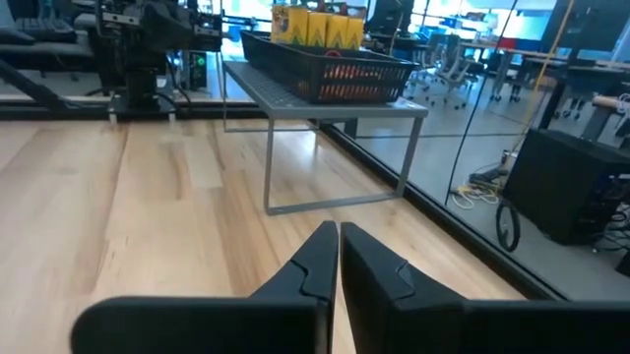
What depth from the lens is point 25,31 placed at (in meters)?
0.89

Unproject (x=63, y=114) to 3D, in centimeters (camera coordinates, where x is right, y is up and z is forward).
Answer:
(-47.1, 12.3, 59.8)

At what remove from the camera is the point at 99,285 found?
0.27 m

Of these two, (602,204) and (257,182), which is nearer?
(257,182)

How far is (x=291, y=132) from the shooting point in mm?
696

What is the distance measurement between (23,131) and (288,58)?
0.48 m

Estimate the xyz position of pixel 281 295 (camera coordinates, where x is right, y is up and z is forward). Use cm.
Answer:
(-0.6, -2.1, 5.8)

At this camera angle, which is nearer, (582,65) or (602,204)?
(602,204)

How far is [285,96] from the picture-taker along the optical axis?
1.282 ft

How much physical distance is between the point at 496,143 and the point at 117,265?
14.091 ft

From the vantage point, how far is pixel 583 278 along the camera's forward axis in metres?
1.70

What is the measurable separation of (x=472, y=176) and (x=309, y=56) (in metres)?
2.73

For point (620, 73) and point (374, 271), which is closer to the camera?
point (374, 271)

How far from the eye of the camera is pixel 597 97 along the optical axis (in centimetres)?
214.6

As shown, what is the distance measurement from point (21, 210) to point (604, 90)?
3249mm

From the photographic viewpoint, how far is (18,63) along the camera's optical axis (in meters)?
0.88

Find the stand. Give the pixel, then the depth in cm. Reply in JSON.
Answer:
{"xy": [333, 112], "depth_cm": 36.5}

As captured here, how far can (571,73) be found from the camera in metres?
2.26
